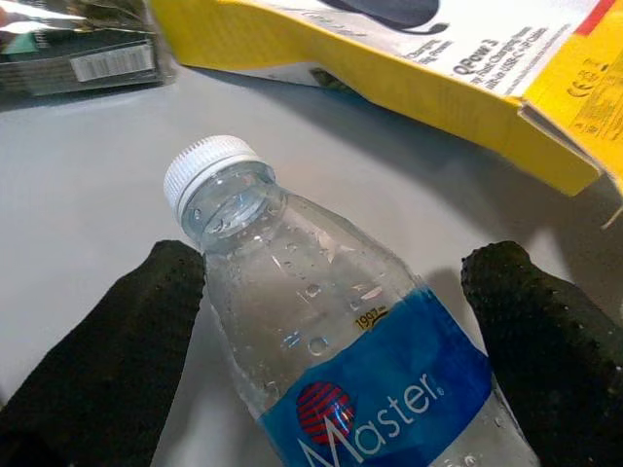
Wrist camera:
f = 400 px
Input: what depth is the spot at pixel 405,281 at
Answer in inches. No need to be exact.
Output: ~3 in
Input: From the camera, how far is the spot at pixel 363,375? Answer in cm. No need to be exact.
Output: ~7 cm
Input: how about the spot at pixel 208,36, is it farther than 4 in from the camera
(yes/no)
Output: Yes
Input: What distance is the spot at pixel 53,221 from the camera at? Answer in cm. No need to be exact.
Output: ~13 cm
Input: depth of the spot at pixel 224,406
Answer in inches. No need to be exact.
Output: ~4 in
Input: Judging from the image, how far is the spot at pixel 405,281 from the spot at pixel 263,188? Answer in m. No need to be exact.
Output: ~0.04 m
